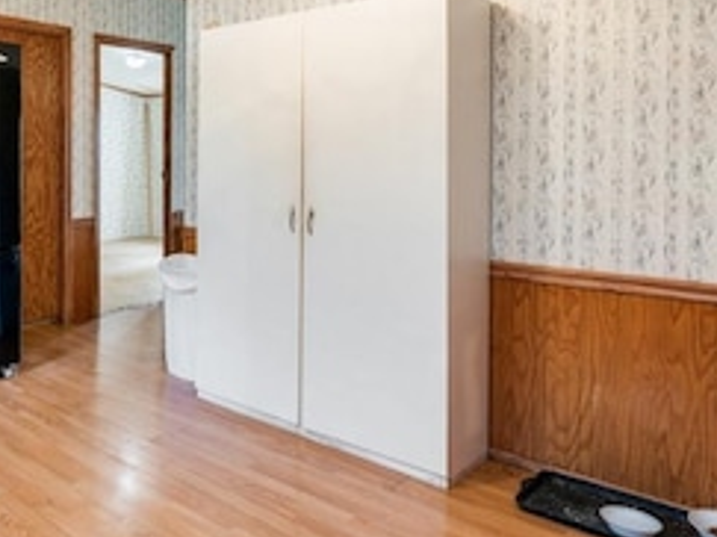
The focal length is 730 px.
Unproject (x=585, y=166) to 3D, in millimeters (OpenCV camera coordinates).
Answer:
(768, -401, 2975)

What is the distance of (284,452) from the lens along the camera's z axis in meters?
3.10

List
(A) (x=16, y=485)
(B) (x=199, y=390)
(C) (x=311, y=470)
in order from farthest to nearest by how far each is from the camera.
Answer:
(B) (x=199, y=390), (C) (x=311, y=470), (A) (x=16, y=485)

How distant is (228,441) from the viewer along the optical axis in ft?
10.3

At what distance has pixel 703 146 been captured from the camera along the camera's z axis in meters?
2.77

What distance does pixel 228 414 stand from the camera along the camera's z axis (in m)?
3.45

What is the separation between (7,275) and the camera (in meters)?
3.56

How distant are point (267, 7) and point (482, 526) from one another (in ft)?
8.15

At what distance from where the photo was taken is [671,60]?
2.77 metres

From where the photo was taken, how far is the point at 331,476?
295 cm

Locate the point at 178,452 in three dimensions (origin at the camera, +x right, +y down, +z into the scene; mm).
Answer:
(-751, 734, 2982)

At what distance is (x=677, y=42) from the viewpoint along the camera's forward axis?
108 inches

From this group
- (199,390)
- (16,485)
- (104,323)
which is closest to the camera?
(16,485)

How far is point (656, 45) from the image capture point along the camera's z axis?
9.12 feet

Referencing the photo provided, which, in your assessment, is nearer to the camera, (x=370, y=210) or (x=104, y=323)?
(x=370, y=210)

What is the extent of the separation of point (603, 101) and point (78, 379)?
9.01 feet

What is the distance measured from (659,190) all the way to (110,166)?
8.54 m

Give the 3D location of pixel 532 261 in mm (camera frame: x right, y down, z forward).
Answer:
(605, -58, 3130)

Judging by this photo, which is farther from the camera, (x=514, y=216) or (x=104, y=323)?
(x=104, y=323)

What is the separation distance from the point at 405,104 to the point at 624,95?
28.8 inches

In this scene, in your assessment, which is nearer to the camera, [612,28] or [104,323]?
[612,28]

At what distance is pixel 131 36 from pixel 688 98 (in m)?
3.81

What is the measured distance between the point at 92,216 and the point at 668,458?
3.62 meters
